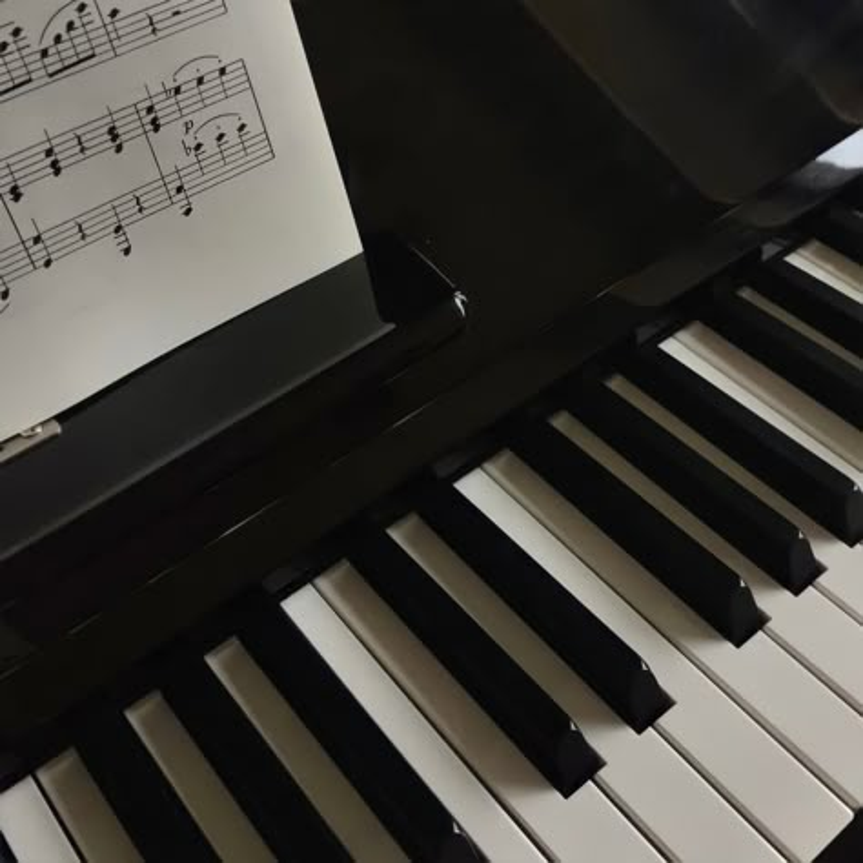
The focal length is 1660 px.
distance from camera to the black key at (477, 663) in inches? The z-distance from the camera to the black key at (477, 663) is 16.3 inches.
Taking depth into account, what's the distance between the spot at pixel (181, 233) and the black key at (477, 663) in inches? The distance of the spot at pixel (181, 233) from the black key at (477, 663) is about 5.1 inches.
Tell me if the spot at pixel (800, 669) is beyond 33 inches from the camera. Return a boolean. false
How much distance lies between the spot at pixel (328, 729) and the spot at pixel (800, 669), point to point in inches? The straight-line distance between the spot at pixel (328, 729) and the spot at pixel (800, 669) is 4.6 inches.
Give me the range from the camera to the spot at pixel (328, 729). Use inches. The depth of the spot at pixel (328, 729) is 15.9 inches.
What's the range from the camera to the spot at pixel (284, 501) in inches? The distance between the camera and the spot at pixel (284, 501) comes out to 16.2 inches.
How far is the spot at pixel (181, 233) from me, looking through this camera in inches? The spot at pixel (181, 233) lies at roughly 14.3 inches from the camera.
